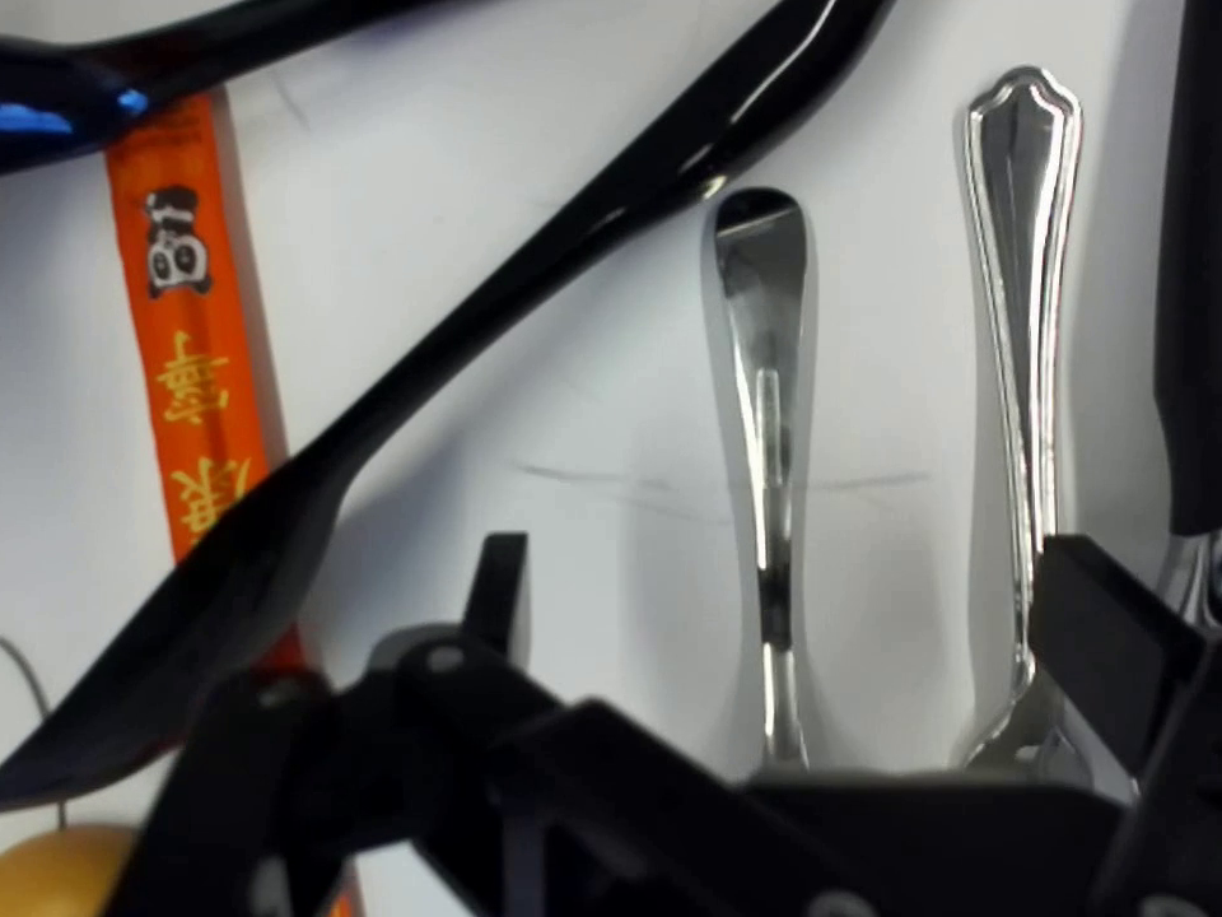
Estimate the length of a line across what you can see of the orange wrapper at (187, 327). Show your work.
Real span ≈ 2.3 cm
Edges: (137, 336), (243, 319)
Span in the image = √((243 − 137)² + (336 − 319)²) = 107 px
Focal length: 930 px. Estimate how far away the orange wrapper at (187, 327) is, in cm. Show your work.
Depth = focal length × real span / span in the image = 930 × 2.3 / 107 = 20.0 cm
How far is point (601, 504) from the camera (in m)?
0.20
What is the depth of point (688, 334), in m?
0.20
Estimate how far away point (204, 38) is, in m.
0.19
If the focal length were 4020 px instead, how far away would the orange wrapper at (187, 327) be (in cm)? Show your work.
Depth = focal length × real span / span in the image = 4020 × 2.3 / 107 = 86.4 cm
